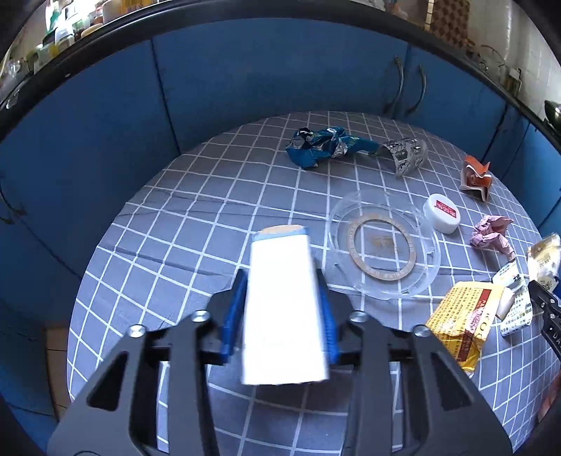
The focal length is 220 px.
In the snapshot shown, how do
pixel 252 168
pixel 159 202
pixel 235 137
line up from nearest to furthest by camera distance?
pixel 159 202
pixel 252 168
pixel 235 137

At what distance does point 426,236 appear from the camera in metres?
0.147

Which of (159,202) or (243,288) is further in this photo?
(159,202)

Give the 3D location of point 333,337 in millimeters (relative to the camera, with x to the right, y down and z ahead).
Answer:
(20, 41, 70)

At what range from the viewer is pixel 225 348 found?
0.214ft

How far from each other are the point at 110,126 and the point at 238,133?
0.168m

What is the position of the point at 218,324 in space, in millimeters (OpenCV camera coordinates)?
(-23, 38, 75)

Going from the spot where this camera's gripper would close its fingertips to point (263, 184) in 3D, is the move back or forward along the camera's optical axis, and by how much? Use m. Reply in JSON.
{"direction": "forward", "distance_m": 0.049}

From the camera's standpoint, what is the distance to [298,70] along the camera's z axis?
0.224 meters

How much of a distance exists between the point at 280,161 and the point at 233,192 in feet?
0.186

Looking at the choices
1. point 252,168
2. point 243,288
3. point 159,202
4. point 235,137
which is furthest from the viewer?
point 235,137

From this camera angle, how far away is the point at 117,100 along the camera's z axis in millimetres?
166

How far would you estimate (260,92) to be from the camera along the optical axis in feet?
0.770

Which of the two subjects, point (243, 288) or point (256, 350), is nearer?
point (256, 350)

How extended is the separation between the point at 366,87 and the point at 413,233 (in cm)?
25.2

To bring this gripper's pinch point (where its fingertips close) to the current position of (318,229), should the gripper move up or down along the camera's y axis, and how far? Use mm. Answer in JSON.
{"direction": "up", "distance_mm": 32}

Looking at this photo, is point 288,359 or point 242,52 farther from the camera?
point 242,52

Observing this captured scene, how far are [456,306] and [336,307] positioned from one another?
3.27 inches

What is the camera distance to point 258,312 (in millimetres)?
87

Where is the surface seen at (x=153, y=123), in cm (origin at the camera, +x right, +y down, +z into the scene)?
(-15.4, -12.6, 21.1)

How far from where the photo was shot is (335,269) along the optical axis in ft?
0.436

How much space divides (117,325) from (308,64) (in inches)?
13.04

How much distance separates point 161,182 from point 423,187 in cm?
26.3

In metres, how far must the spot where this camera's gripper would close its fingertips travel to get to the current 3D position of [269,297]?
0.039

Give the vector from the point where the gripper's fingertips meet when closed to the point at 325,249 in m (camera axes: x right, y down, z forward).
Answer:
(0.031, -0.019, 0.011)

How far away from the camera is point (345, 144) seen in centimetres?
18.7

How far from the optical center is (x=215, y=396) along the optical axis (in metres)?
0.085
